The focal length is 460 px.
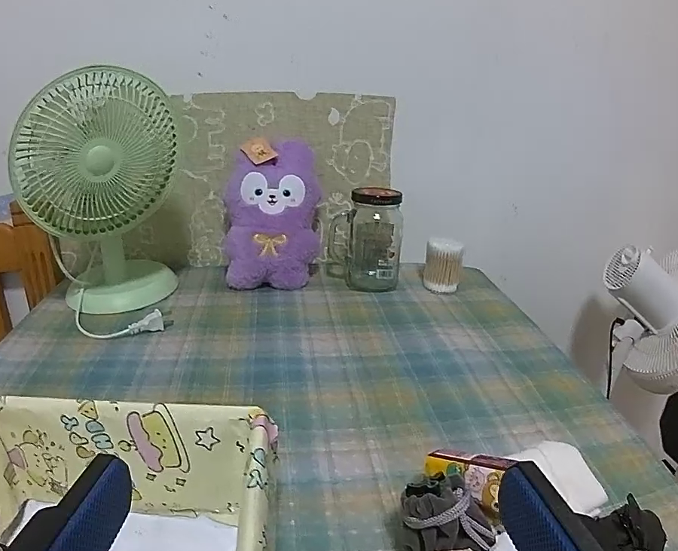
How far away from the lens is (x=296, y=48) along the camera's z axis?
2.124 ft

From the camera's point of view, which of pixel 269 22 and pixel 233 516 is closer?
pixel 233 516

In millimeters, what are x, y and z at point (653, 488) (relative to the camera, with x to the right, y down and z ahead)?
(272, 170, 297)

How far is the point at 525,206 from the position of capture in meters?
0.782

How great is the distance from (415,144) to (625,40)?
0.504 metres

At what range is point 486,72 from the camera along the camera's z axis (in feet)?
2.276

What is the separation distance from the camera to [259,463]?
8.02 inches

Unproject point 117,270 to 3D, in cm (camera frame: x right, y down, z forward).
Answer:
(-31.5, -1.3, 60.9)

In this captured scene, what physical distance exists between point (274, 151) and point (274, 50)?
162 mm

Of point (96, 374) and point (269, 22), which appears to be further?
point (269, 22)

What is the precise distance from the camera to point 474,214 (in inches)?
30.52

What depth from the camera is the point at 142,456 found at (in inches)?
9.44

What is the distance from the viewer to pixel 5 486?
22.6 cm

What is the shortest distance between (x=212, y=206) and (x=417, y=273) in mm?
345

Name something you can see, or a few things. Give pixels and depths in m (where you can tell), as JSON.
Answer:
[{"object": "white folded cloth", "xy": [569, 476], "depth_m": 0.289}, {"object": "green fan", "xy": [94, 179], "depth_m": 0.467}, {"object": "purple plush", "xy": [271, 224], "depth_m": 0.635}, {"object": "yellow cartoon-print box", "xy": [256, 548], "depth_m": 0.157}, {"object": "plaid table", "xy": [384, 374], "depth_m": 0.460}, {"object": "glass jar", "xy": [374, 239]}]

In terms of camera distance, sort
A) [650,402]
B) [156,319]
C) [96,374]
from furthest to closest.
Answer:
[650,402], [156,319], [96,374]

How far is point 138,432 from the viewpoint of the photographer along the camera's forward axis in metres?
0.236

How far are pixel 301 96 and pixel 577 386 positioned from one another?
55.1 cm
